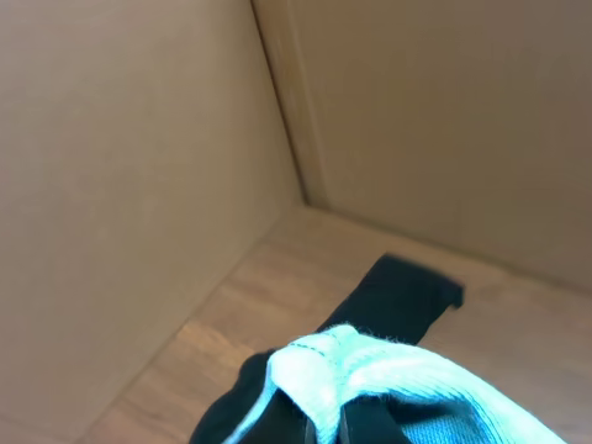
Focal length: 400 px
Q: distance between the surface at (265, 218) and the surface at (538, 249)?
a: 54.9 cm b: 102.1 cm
a
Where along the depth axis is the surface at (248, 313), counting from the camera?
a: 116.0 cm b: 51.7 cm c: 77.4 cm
c
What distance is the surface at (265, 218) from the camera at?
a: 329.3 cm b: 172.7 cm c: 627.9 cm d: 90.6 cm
d
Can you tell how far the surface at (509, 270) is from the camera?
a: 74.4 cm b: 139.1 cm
a
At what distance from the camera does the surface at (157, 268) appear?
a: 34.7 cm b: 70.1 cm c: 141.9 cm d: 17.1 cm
b
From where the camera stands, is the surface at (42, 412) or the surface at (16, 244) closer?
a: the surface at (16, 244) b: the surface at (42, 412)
a
